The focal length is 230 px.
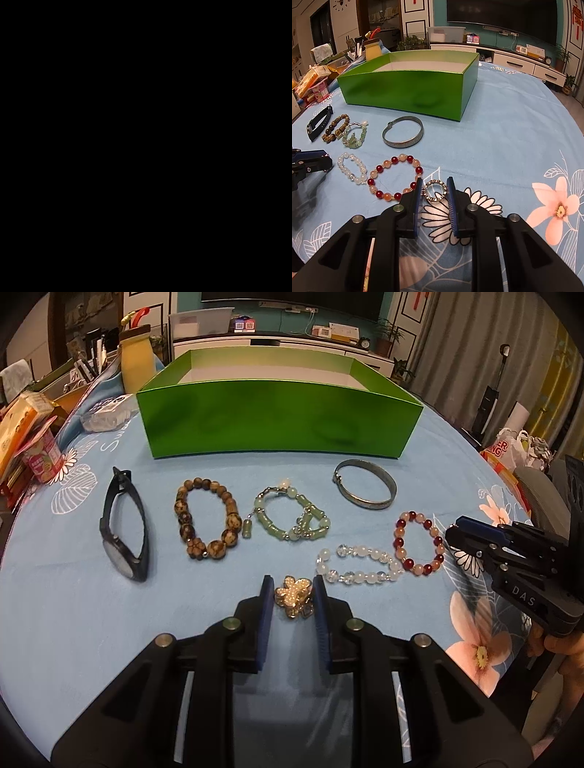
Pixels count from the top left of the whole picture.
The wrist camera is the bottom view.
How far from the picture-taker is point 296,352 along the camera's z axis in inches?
11.03

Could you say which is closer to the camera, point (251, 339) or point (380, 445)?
point (380, 445)

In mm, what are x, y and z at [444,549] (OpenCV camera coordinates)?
(130, 22, 159)

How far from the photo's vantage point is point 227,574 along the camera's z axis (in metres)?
0.132

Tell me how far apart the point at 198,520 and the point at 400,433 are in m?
0.213

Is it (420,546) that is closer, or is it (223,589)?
(223,589)

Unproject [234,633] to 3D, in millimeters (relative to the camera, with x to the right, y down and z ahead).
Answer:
(-20, 38, 69)

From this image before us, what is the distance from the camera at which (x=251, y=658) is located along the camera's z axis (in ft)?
0.197

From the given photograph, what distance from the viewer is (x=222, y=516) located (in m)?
0.156

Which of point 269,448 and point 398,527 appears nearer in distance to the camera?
point 398,527

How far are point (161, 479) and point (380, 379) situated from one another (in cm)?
29.0

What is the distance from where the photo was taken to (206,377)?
289 mm

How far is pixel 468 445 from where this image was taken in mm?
349

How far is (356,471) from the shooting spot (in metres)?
0.209

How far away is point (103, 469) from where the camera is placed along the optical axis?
171 mm

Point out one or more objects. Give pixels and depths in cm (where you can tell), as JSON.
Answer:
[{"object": "jade bracelet", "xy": [292, 519]}, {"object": "red bead bracelet", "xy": [419, 546]}, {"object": "clear bead bracelet", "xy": [358, 565]}, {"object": "silver bangle", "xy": [365, 490]}, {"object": "gold flower brooch", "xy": [293, 595], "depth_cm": 12.1}, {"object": "green open box", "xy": [277, 420], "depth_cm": 18.1}]

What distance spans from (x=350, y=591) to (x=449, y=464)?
27.0 cm

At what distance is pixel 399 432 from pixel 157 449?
0.246 m
